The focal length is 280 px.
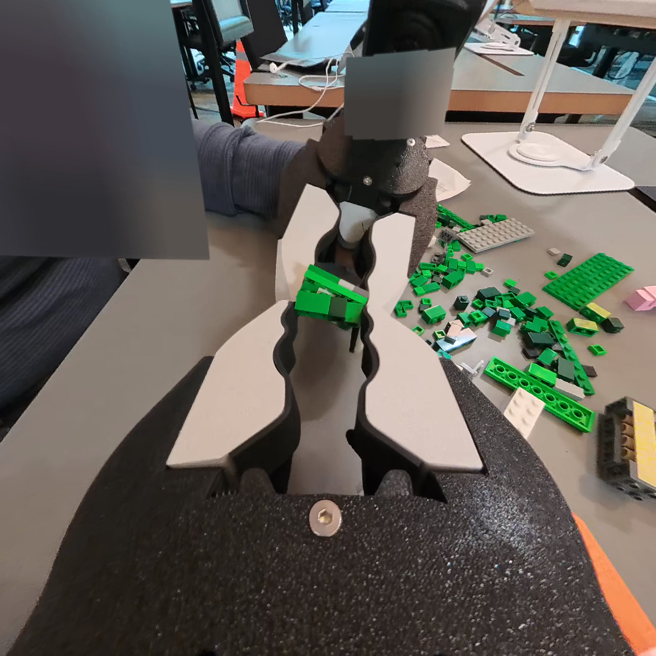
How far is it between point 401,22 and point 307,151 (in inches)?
3.04

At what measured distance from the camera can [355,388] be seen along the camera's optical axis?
189 millimetres

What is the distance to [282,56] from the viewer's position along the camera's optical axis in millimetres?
623

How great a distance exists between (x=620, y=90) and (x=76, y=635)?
3.003 ft

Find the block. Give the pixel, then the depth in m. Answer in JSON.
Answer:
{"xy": [326, 301], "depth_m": 0.128}

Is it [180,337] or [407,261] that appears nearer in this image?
[407,261]

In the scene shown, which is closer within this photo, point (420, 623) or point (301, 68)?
point (420, 623)

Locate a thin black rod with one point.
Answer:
(353, 337)

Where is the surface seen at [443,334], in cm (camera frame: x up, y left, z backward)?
(-0.5, -9.0, -21.5)

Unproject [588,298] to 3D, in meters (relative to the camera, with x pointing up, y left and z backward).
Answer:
(0.025, -0.225, -0.238)

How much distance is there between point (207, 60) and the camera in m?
0.50

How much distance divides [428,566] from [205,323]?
21.8 cm

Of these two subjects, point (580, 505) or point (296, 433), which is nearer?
point (296, 433)

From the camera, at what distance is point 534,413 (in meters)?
0.17

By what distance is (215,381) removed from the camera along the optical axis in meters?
0.08

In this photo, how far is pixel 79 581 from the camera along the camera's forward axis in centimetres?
4.5

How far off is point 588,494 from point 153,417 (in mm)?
214

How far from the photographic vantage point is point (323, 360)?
0.664 feet

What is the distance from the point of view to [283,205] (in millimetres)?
167
